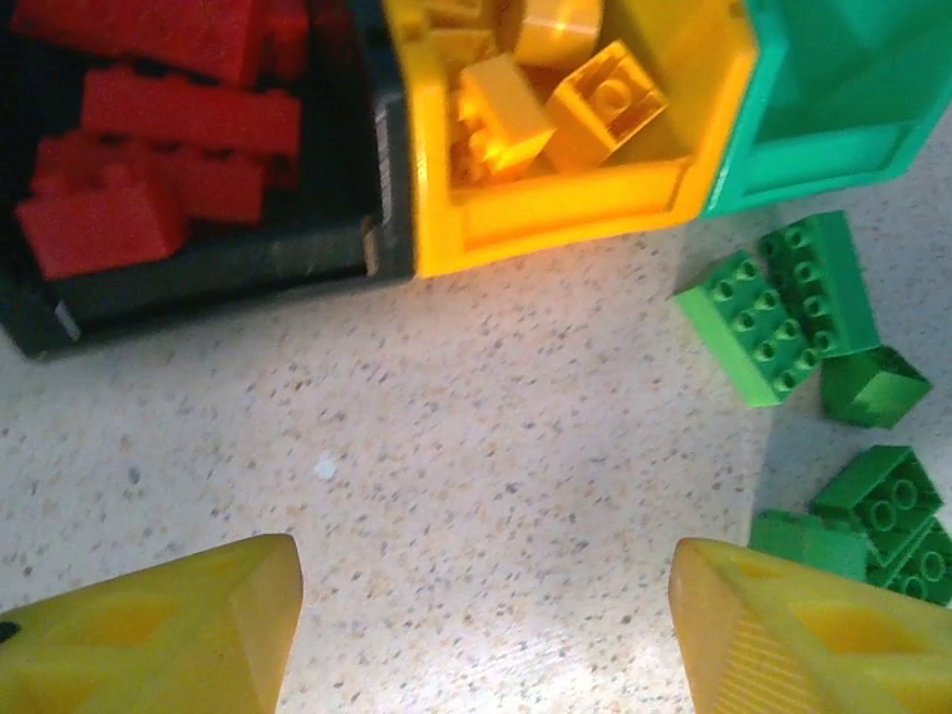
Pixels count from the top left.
Tell me: left or right, which way does the green brick @ 735,311 have to move in this photo to be in line with the gripper? left
Should the robot move its gripper left or right to get away from the yellow bin @ 695,45? left
On screen, is the yellow bin @ 695,45 positioned down or up compared with the green brick @ 735,311? up
Would advancing the gripper 4 in along its pointing direction leave the fingertips short of the point level with the yellow bin @ 695,45? yes
Advancing 2.8 in: do the gripper fingertips pass the green brick @ 735,311? no
